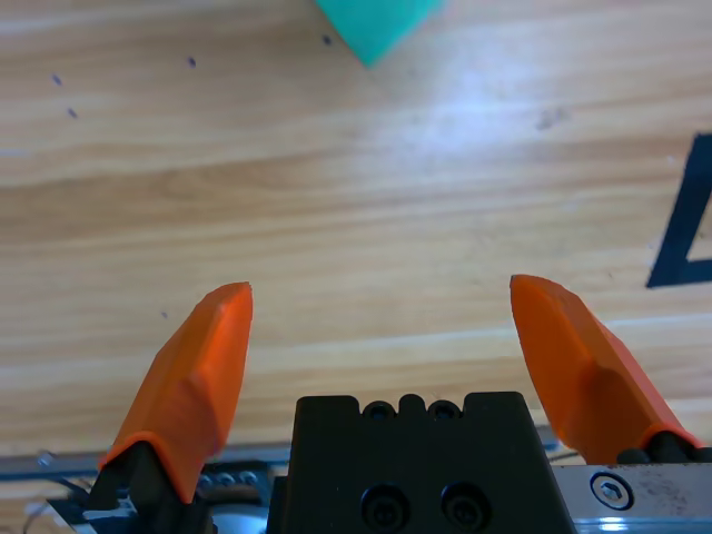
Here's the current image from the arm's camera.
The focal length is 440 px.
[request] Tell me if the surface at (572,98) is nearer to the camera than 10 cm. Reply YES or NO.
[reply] NO
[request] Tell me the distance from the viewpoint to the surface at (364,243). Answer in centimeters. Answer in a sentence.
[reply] Relative to the camera, the surface at (364,243) sits at a depth of 27.0 cm.
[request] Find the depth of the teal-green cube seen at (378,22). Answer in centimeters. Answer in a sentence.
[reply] The camera sees the teal-green cube seen at (378,22) at a depth of 16.7 cm.
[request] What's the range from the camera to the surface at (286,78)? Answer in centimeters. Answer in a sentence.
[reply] The camera's distance to the surface at (286,78) comes out to 21.7 cm.
